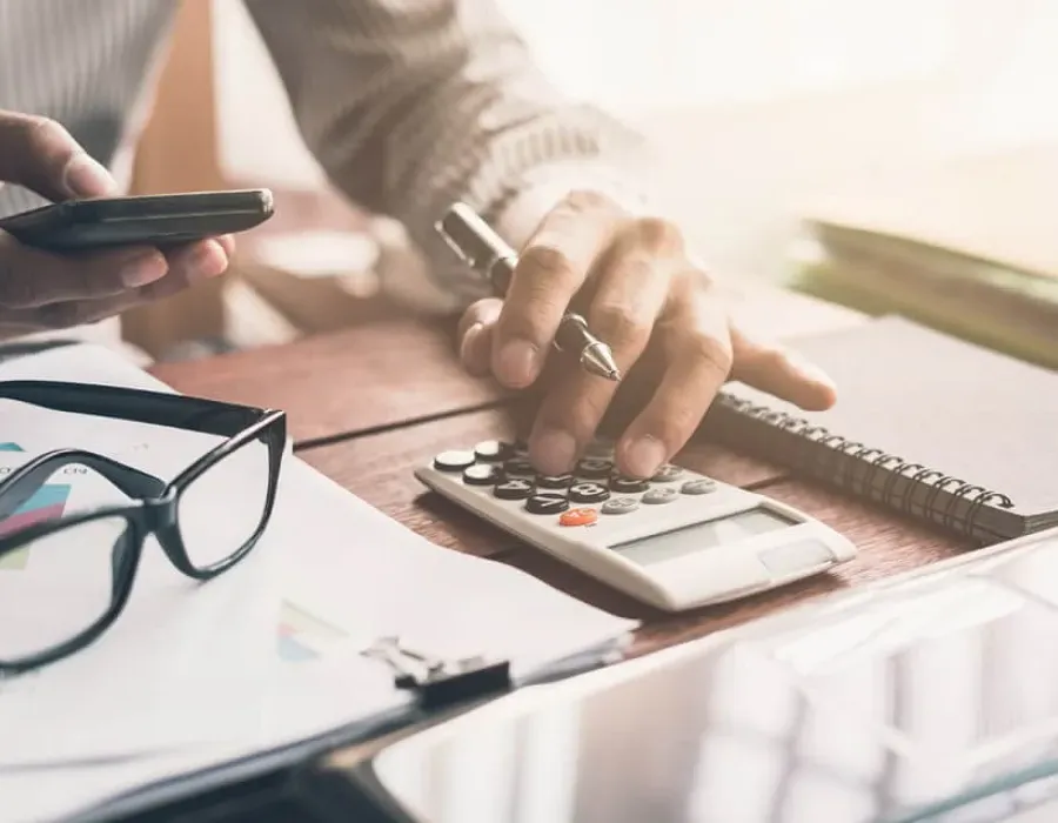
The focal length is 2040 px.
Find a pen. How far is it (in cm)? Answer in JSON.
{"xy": [501, 273], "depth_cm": 75.6}
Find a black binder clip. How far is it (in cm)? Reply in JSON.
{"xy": [441, 674], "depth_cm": 53.8}
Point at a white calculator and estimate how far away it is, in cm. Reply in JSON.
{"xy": [641, 524], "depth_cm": 61.7}
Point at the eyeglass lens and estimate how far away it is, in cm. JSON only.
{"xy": [225, 506], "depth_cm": 62.8}
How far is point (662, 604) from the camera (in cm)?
58.4
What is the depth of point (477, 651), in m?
0.55
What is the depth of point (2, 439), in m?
0.67
